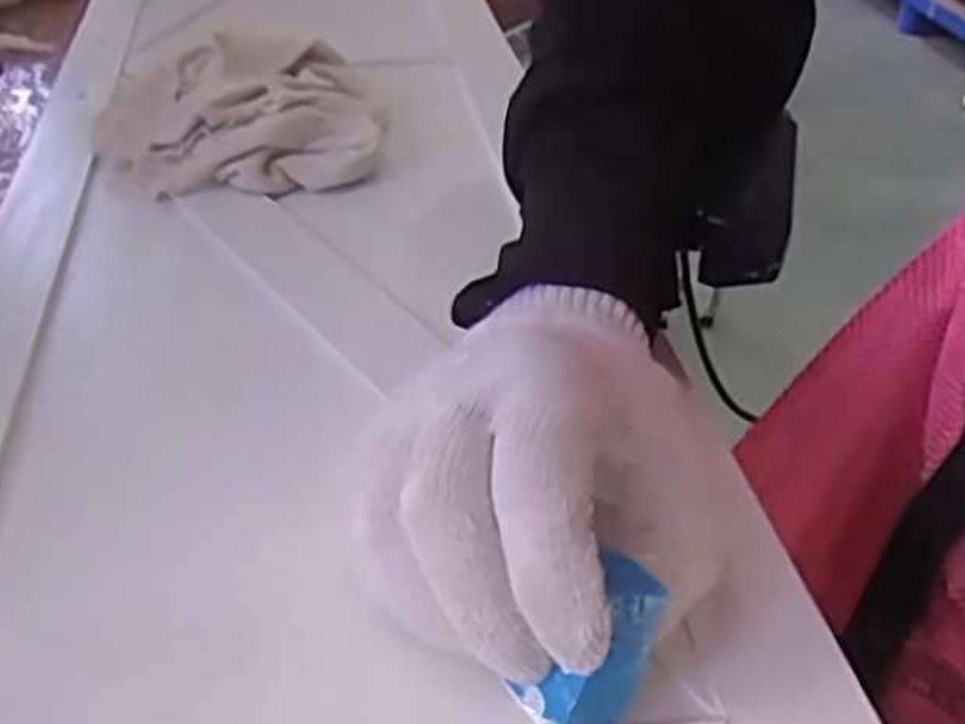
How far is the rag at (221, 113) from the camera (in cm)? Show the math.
Endpoints: (99, 117), (385, 113)
Actual size ≈ 15.9 cm
Size in pixels = √((385 − 99)² + (117 − 113)²) = 286 px
Focal length ≈ 1000 px
Distance = focal length × actual size ÷ size in pixels = 1000 × 15.9 ÷ 286 = 55.6 cm
